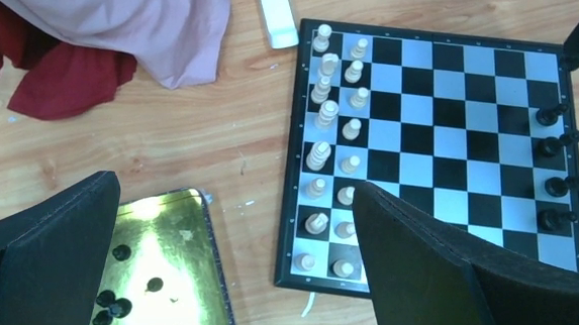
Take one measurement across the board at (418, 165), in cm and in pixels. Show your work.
Physical size: about 25.1 cm
Endpoints: (286, 152), (546, 179)
Apparent size = sqrt((546 - 286)^2 + (179 - 152)^2) = 261 px
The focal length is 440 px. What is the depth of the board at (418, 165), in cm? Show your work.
Depth = focal length * physical size / apparent size = 440 * 25.1 / 261 = 42.3 cm
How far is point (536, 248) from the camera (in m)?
0.397
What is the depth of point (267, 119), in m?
0.461
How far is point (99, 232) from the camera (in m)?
0.131
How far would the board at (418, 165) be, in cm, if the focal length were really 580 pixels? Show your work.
Depth = focal length * physical size / apparent size = 580 * 25.1 / 261 = 55.8 cm
